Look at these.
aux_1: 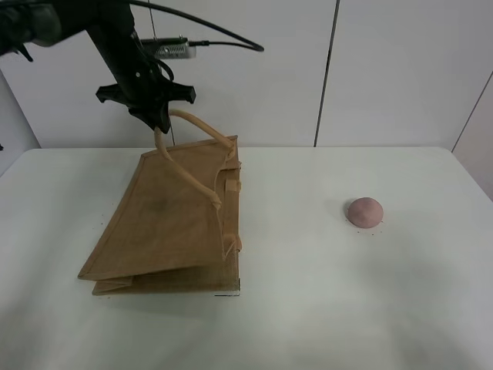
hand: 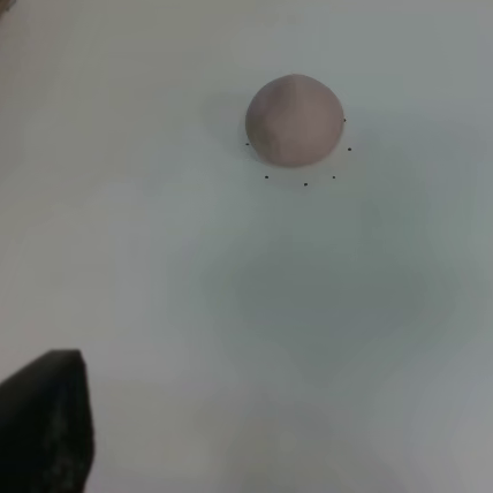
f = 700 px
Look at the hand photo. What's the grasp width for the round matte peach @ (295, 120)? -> Roughly 7.1 cm.
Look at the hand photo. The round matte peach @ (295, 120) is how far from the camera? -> It's roughly 48.1 cm from the lens.
